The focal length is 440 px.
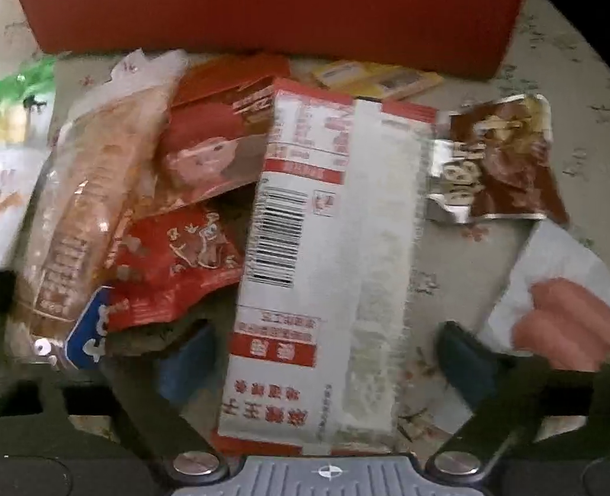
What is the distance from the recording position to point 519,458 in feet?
0.182

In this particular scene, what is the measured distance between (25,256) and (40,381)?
9.6cm

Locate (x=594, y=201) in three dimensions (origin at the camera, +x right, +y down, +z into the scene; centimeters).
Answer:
(13.6, -2.1, 17.5)

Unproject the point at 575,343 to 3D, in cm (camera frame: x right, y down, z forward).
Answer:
(9.9, 3.6, 13.8)

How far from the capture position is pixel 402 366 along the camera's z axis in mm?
141

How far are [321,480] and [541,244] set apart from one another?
0.147 meters

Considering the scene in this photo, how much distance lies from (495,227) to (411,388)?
75 mm

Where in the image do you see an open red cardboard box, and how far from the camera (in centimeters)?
[272,2], 19.1 centimeters

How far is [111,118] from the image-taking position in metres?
0.171

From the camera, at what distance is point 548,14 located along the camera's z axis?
248mm

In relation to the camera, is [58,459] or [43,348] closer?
[58,459]

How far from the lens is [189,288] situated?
0.503 feet

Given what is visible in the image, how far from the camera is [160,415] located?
0.232ft

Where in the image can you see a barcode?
(276, 236)

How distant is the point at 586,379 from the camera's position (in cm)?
7.5

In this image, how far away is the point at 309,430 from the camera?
13.3 centimetres

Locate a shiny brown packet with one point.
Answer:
(497, 162)

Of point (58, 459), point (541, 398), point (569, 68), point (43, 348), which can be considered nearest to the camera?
point (58, 459)

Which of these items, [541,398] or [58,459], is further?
[541,398]

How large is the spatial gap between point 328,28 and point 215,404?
0.177m

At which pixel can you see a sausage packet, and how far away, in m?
[568,310], 0.144 m
